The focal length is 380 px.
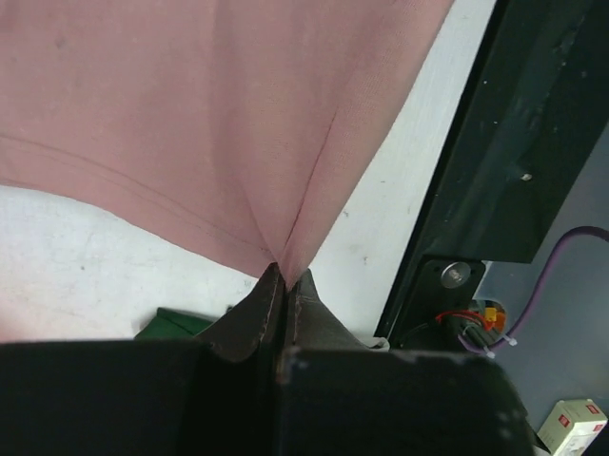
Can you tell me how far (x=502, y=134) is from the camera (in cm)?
30.2

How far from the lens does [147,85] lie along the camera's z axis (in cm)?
23.1

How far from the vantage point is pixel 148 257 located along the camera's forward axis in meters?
0.298

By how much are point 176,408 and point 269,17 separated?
23.7 centimetres

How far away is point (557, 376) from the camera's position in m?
0.485

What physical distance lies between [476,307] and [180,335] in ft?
0.959

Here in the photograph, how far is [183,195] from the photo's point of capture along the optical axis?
0.271 meters

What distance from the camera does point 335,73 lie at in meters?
0.239

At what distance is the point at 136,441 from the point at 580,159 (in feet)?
1.322

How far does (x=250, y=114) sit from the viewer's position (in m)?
0.247

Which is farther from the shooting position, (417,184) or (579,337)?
(579,337)

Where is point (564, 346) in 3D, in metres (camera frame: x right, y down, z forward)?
(0.324, 0.141, 0.457)

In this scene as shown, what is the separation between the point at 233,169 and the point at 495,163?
217mm

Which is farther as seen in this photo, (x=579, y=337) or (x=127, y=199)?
(x=579, y=337)

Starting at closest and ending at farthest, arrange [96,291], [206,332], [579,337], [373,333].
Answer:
[206,332], [96,291], [373,333], [579,337]

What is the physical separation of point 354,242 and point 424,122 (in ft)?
0.372

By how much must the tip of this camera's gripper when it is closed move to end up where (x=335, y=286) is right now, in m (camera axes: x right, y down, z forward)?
(0.035, 0.033, 0.197)

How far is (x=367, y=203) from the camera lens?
31.1 cm

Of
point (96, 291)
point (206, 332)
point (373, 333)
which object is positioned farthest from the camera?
point (373, 333)

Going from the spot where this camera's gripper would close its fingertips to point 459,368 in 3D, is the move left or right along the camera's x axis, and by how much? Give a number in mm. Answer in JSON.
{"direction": "right", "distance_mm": 19}

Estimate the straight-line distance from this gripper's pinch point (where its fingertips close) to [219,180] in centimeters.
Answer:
14.3

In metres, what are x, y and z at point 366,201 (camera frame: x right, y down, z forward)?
(0.053, -0.025, 0.310)

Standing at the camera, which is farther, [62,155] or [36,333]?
[36,333]

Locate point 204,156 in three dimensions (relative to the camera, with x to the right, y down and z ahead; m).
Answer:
(-0.069, -0.053, 0.260)

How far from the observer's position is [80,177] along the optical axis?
25.4 centimetres

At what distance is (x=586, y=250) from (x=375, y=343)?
0.790 ft

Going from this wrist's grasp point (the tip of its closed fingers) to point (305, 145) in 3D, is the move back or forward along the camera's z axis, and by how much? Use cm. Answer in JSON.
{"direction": "forward", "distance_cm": 10.8}
